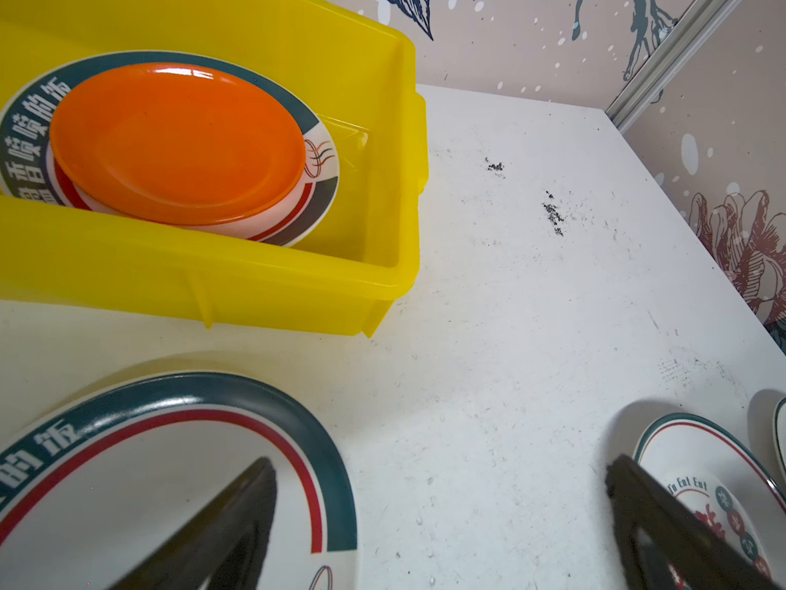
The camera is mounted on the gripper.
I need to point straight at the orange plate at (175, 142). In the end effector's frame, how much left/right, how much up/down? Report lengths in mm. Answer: Left 188 millimeters / up 57 millimeters.
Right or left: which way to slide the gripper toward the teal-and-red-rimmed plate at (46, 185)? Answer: Left.
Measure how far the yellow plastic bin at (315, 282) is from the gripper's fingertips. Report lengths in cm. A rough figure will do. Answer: About 10 centimeters.
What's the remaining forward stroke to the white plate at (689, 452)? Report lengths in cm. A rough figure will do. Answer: About 15 centimeters.
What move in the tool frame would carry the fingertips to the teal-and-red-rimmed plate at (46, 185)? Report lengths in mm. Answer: Left 236 millimeters / up 41 millimeters / forward 151 millimeters.
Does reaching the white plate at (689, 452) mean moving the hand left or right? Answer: Right.
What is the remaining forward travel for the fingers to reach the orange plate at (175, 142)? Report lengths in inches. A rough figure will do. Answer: About 8 inches.
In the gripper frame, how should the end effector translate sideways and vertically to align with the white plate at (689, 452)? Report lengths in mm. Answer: Right 232 millimeters / down 191 millimeters.
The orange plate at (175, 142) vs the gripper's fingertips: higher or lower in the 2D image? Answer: Higher.
